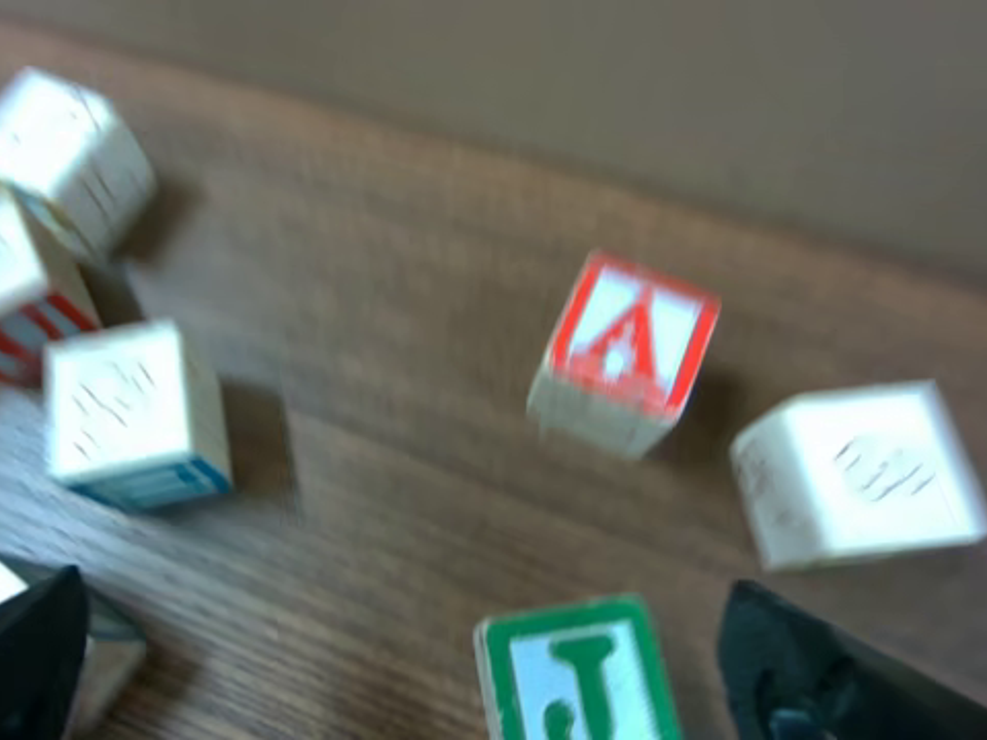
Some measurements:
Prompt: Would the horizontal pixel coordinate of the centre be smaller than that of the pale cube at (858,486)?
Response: Yes.

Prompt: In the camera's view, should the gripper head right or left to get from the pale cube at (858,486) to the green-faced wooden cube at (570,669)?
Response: Left.

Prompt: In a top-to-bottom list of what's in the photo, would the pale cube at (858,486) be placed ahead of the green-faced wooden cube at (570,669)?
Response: Yes.

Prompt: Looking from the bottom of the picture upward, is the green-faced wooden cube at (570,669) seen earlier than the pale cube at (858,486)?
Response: Yes.

